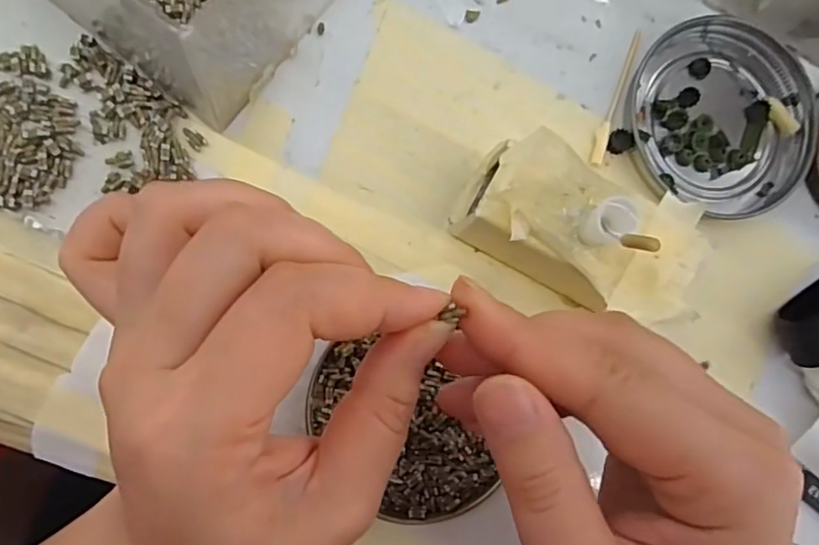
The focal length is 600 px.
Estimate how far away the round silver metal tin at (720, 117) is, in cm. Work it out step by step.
Edge pixels: (720, 14), (720, 219)
Actual size ≈ 8.3 cm
Apparent size = 219 − 14 = 205 px
Depth = focal length × actual size ÷ apparent size = 600 × 8.3 ÷ 205 = 24.3 cm
